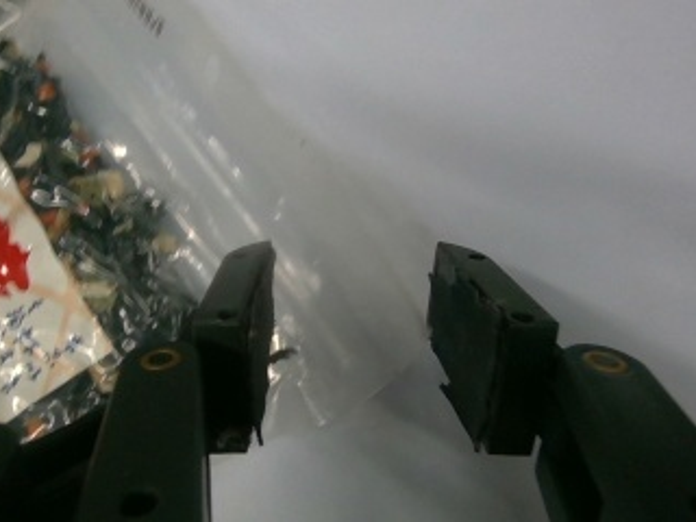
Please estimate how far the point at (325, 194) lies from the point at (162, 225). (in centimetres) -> 4.7 cm
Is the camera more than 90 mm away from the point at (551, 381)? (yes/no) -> No
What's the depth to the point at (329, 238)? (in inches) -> 5.3 in
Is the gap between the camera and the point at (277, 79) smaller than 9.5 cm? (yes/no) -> No
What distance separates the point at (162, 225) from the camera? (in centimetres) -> 12.0 cm
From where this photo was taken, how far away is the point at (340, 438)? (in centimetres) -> 12.0 cm
